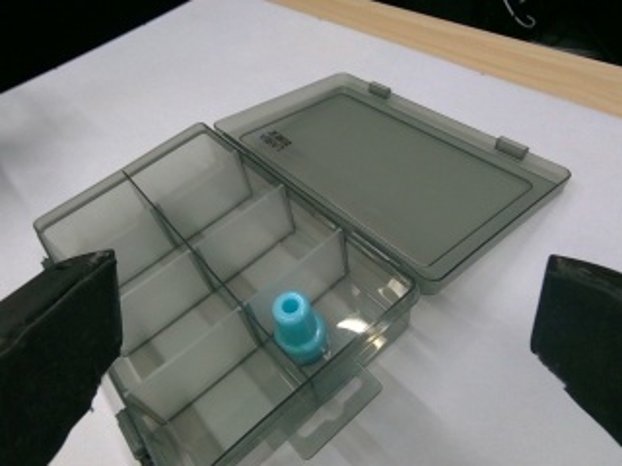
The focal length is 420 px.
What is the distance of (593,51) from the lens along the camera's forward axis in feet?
3.975

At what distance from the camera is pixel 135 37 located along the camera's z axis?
511 mm

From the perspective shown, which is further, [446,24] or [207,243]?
[446,24]

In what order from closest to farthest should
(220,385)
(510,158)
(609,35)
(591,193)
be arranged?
(220,385)
(591,193)
(510,158)
(609,35)

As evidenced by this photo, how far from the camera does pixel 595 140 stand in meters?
0.289

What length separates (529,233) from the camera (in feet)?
0.822

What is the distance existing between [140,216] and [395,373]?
0.166 metres

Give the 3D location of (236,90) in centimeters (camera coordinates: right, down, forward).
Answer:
(-7.1, -13.6, 39.7)

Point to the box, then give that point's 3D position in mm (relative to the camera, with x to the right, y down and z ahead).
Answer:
[164, 224], at (-90, -5, 254)

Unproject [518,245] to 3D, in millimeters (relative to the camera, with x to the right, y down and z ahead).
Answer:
(117, 7, 247)

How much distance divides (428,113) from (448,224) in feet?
0.349

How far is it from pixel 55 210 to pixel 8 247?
8.3cm

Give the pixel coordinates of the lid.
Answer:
(397, 175)

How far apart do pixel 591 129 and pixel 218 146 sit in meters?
0.255

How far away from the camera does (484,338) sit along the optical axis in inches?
8.44

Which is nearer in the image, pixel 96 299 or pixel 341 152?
pixel 96 299

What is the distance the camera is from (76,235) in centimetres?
27.1

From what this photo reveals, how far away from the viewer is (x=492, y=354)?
0.209 m

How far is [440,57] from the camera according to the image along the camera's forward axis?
0.417 m
